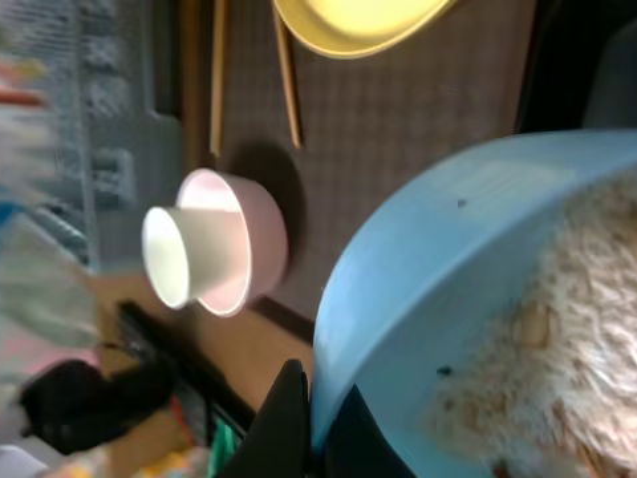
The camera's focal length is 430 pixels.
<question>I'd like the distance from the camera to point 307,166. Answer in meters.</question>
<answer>0.319 metres or so.</answer>
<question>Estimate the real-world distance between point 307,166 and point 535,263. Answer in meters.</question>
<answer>0.219 metres or so.</answer>
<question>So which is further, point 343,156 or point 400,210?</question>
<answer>I'd go with point 343,156.</answer>
